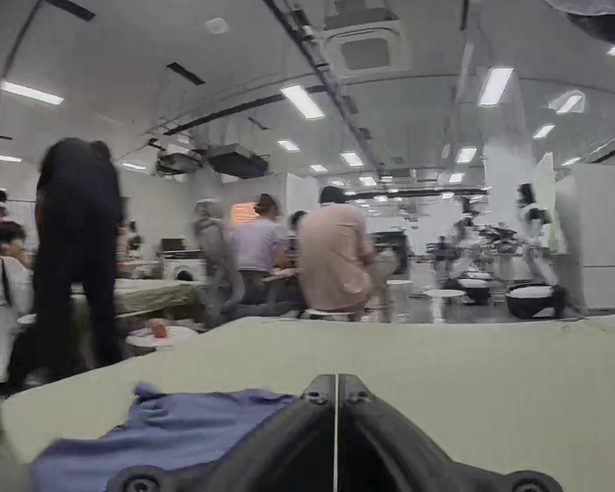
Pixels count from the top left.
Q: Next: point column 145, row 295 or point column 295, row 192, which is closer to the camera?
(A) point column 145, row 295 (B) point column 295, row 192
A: A
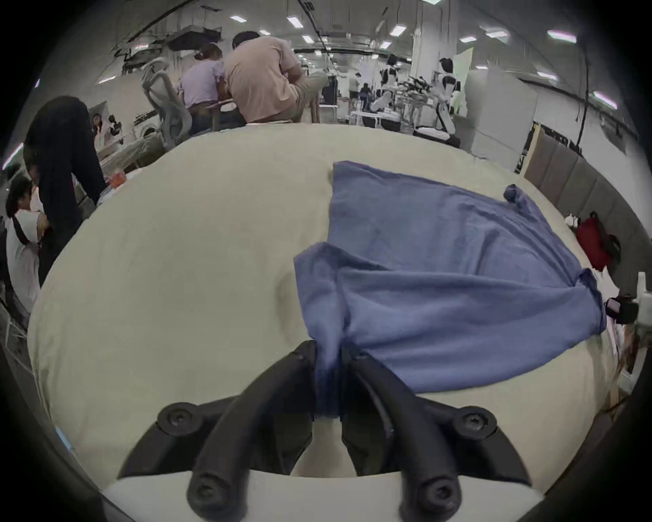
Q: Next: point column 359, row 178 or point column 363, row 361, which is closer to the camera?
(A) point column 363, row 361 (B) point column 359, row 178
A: A
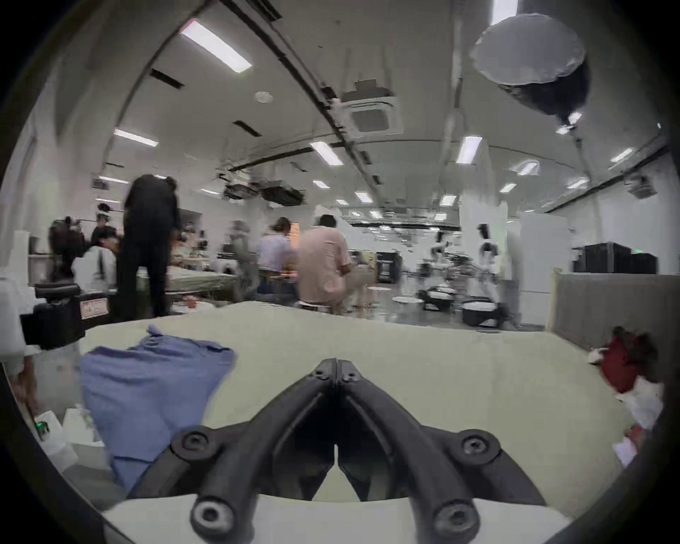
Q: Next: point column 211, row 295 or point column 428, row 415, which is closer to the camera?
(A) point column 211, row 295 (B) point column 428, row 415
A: B
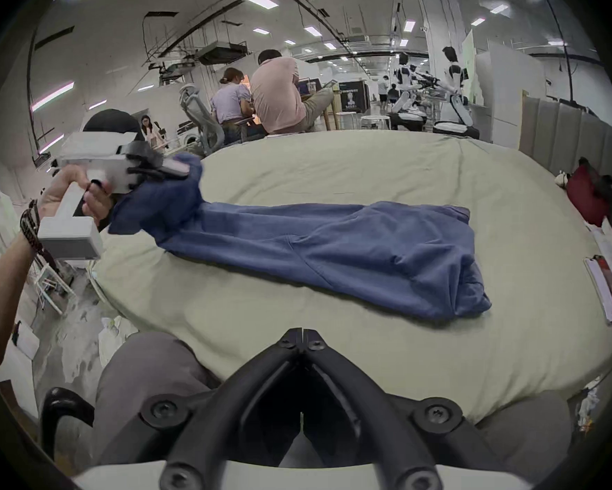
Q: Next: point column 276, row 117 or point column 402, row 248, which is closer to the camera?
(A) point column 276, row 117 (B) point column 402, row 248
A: B
